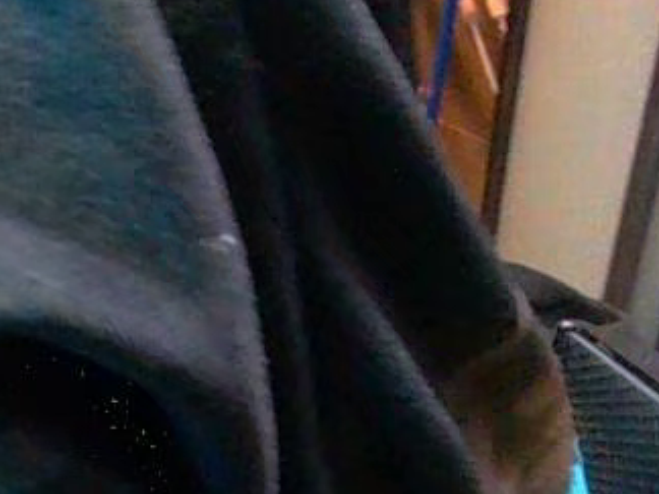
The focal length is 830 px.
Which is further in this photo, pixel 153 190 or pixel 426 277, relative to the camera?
pixel 426 277

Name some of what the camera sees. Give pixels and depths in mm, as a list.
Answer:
- dark garment (90,208): 59 mm

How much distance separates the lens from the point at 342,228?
3.15 inches

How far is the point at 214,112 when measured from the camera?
70 mm

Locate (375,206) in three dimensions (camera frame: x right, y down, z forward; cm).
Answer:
(0.4, -0.4, 8.0)

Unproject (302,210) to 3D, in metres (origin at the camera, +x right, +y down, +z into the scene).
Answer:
(-0.003, -0.003, 0.078)

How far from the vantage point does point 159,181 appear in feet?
0.197

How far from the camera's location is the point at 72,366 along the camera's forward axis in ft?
0.195

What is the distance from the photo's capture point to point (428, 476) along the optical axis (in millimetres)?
81

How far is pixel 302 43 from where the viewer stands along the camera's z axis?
0.072 m

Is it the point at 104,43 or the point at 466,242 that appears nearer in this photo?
the point at 104,43

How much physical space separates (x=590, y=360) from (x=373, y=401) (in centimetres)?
3.6

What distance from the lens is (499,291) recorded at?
3.31 inches

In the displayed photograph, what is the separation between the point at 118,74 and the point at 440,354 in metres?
0.044

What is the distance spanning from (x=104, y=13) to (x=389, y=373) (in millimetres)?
42

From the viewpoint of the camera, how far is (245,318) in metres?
0.063
